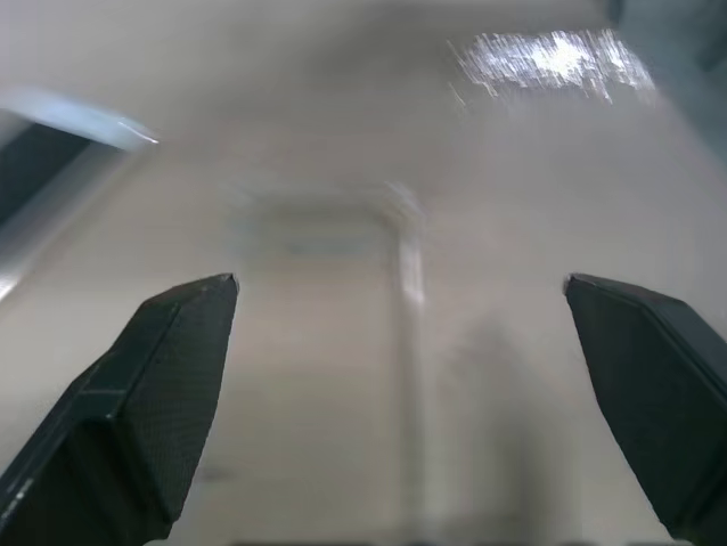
- How far from the camera would you say the surface at (439, 464) is? Give it in centimeters. Just the number.
= 9.7
- I need to know which is nearer the camera, the surface at (424, 327) or the surface at (9, 108).
= surface at (424, 327)
- is the surface at (467, 344) nearer to camera compared to the surface at (201, 339)
(yes/no)
= no
- Range to the surface at (345, 475)? Give it in centimeters. Just the number.
= 9.4
- Tell me the distance from the viewpoint to the surface at (80, 252). Give it in centimeters. Just the number.
= 13.1
- Find the real distance, not the image one, between the surface at (439, 464) and the surface at (9, 108). Give it in centimeters. Just the number.
= 18.8
